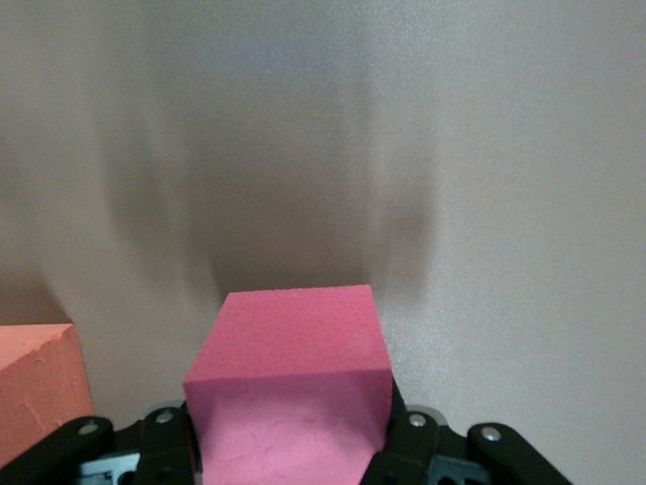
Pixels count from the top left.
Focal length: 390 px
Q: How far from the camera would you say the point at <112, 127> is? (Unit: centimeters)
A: Roughly 17.1 cm from the viewpoint.
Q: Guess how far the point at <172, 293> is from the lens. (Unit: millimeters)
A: The camera is 187 mm from the point at <172, 293>.
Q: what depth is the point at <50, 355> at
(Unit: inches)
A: About 7.1 in from the camera.
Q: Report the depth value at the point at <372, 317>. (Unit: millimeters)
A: The camera is 139 mm from the point at <372, 317>.
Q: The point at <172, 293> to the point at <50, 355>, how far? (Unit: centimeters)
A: approx 6.2 cm
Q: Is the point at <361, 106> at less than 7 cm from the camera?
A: Nope.
